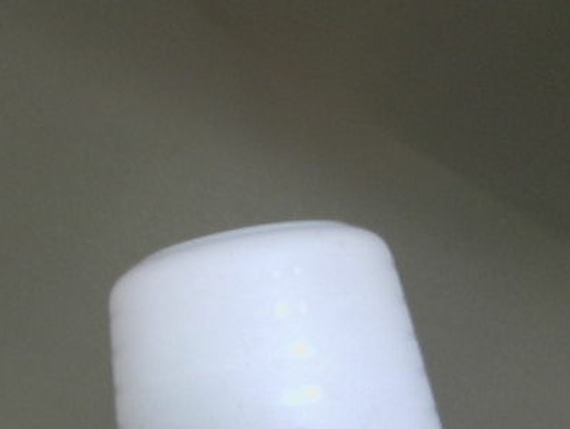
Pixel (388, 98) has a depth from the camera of 0.191 metres.
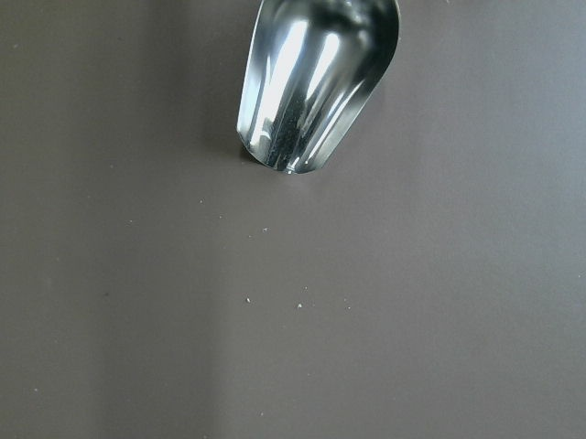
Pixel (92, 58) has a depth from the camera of 0.322 metres.
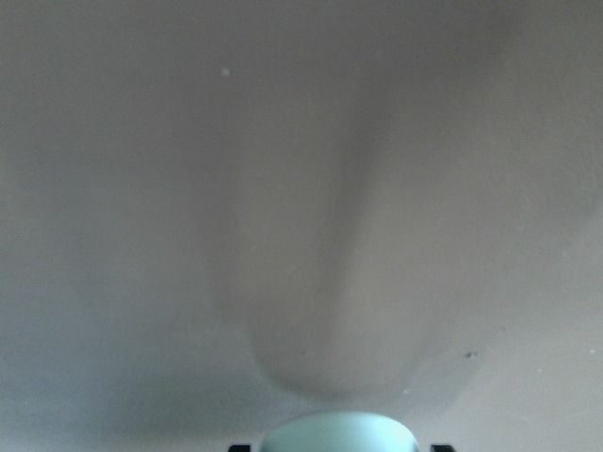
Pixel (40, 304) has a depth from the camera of 0.112 metres.
